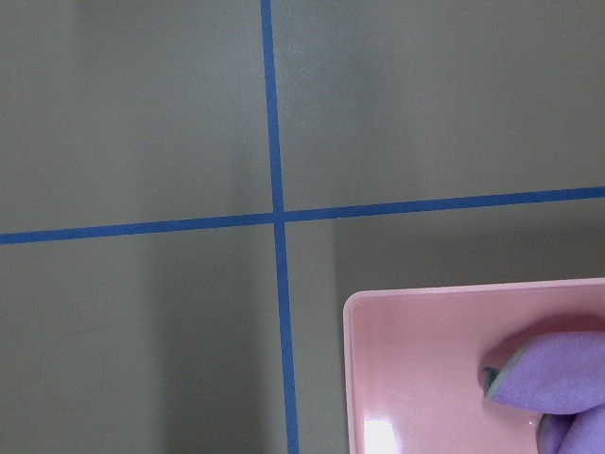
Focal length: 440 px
The range from the camera to pixel (407, 196) is 16.2 inches.
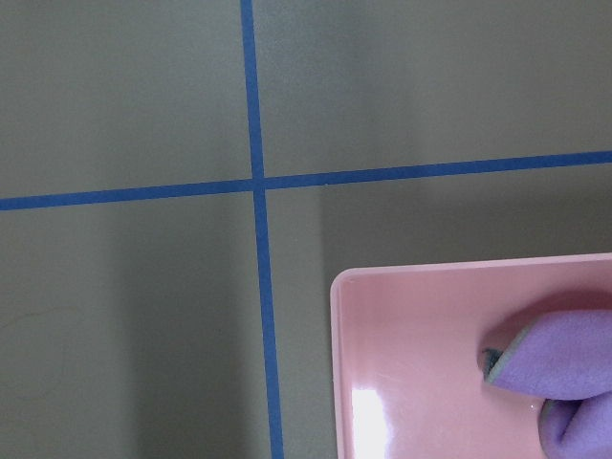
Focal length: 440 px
The range from the camera to pixel (409, 144) is 14.6 inches.
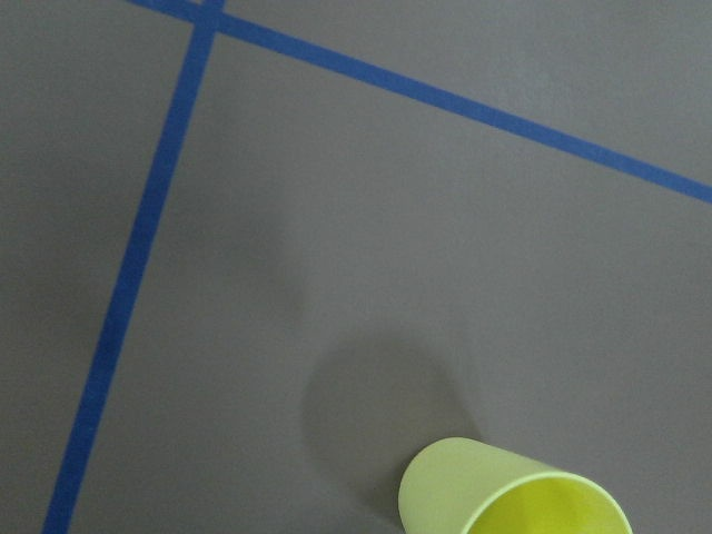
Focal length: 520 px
The range from the camera to pixel (347, 114) is 9.9 inches.
